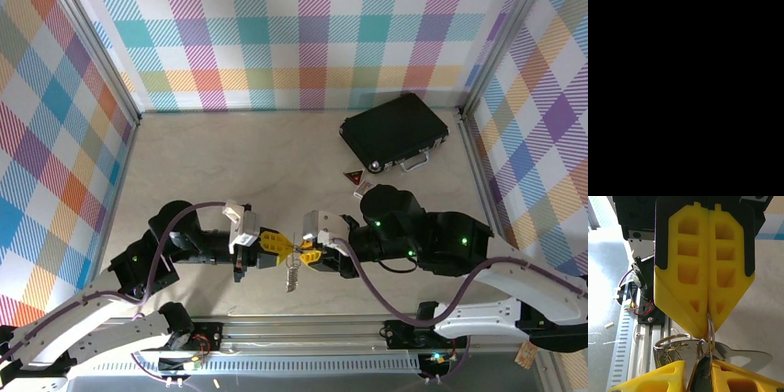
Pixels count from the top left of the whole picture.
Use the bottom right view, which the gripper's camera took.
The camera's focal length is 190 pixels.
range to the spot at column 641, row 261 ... 41.1 cm
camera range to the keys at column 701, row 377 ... 9.1 cm
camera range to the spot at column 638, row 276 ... 42.0 cm
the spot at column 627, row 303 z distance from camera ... 52.3 cm
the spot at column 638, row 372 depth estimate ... 41.6 cm
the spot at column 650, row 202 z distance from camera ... 11.1 cm
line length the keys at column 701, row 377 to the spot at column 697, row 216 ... 8.0 cm
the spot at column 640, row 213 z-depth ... 12.0 cm
